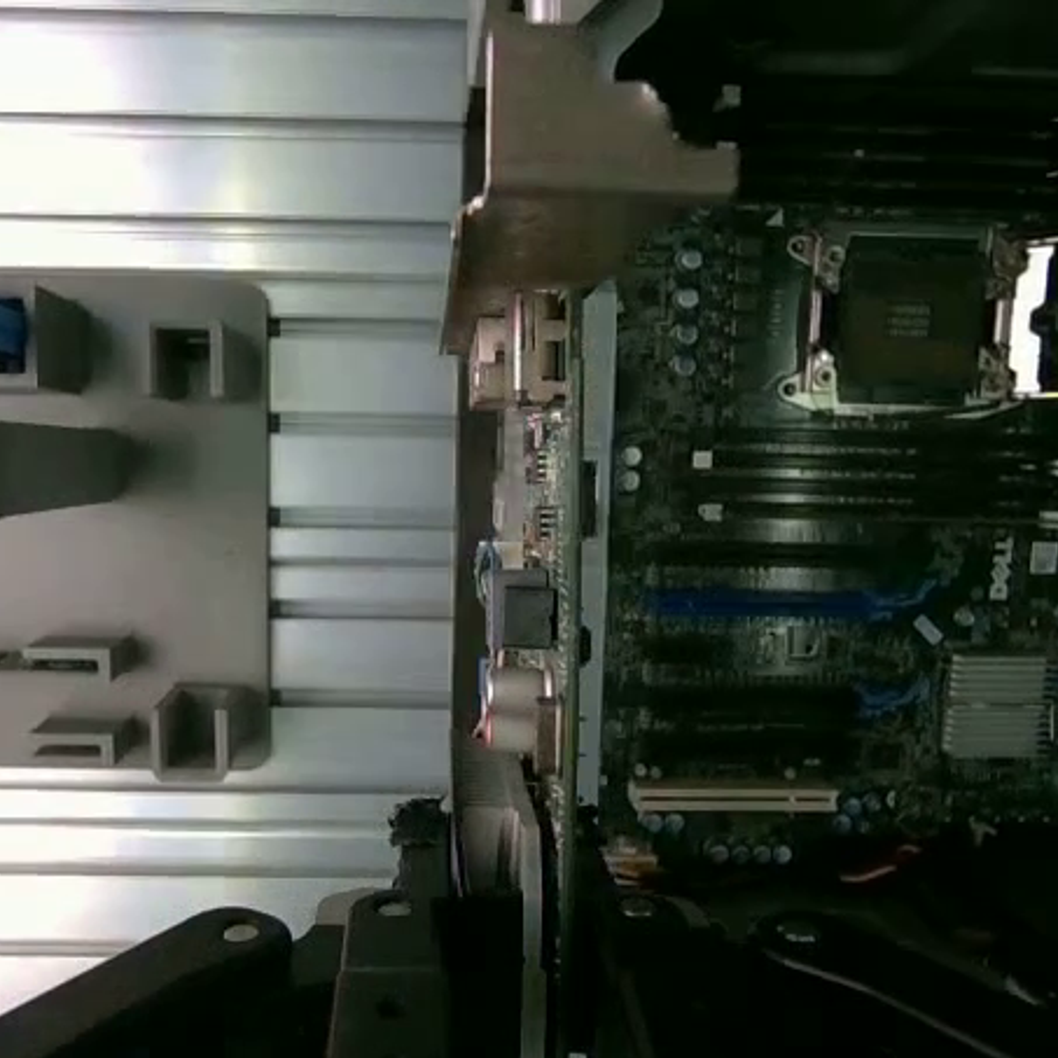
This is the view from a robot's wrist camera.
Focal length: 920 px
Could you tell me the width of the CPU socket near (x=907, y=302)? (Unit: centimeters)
8.3
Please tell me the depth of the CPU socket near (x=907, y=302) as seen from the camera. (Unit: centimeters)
36.6
